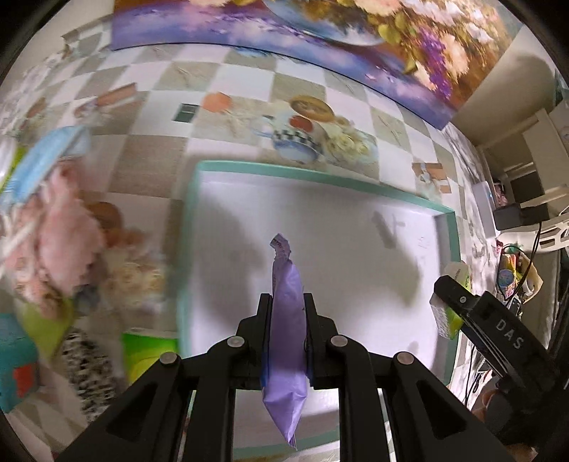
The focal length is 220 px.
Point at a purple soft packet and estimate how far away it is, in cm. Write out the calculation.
Position in the image: (286, 341)
Opposite edges: (268, 340), (306, 339)
Size in pixels = sqrt((306 - 268)**2 + (340 - 339)**2) = 38 px
Actual size ~ 1.6 cm
Distance = focal length * actual size / size in pixels = 220 * 1.6 / 38 = 9.3 cm
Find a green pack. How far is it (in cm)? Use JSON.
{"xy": [448, 316], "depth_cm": 13.6}
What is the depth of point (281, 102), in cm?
19.9
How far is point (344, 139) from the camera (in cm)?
21.3
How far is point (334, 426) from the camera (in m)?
0.158
